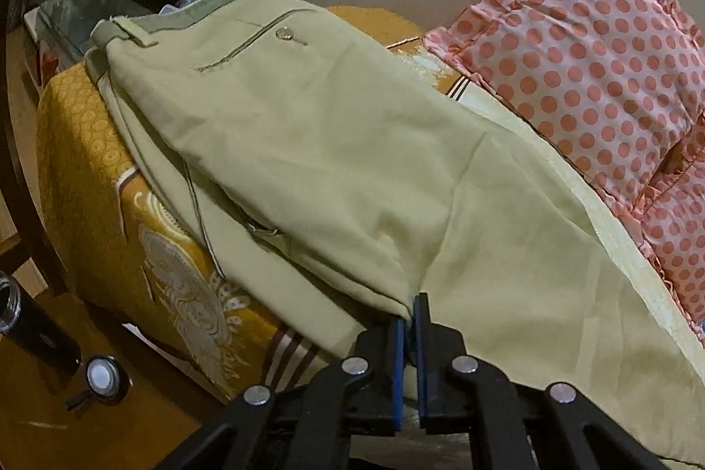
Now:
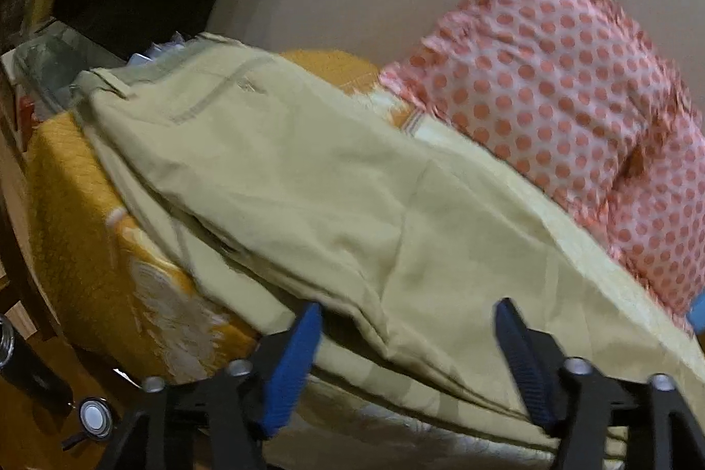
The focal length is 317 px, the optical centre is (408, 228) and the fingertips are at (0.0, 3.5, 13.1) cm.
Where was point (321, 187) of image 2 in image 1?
[367, 154]
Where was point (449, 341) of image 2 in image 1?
[487, 337]
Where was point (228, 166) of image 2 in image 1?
[259, 124]
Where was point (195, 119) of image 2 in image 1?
[223, 70]
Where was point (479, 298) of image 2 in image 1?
[522, 290]
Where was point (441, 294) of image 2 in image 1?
[483, 285]
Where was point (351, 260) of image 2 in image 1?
[390, 244]
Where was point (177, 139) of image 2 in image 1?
[201, 92]
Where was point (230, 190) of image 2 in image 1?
[259, 152]
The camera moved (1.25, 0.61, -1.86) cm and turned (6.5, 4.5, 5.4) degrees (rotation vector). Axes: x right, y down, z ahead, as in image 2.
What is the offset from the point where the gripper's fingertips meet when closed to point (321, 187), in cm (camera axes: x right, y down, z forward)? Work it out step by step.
Same point in image 1: (367, 154)
Lens distortion: too large to triangulate
Depth ≈ 18.0 cm
Right of the camera ≈ -5.1 cm
Down from the camera ≈ -2.4 cm
From the fingertips = (right, down, depth) - fingertips = (-5.1, -2.4, 18.0) - (0.0, 3.5, 13.1) = (-5.1, -5.9, 4.9) cm
Is that point where the fingertips would close? no
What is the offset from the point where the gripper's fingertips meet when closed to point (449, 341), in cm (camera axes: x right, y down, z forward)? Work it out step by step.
Same point in image 1: (487, 337)
Lens distortion: too large to triangulate
Depth ≈ 16.5 cm
Right of the camera ≈ 2.3 cm
Down from the camera ≈ 6.2 cm
From the fingertips = (right, down, depth) - fingertips = (2.3, 6.2, 16.5) - (0.0, 3.5, 13.1) = (2.3, 2.7, 3.4) cm
Is that point where the fingertips would close? no
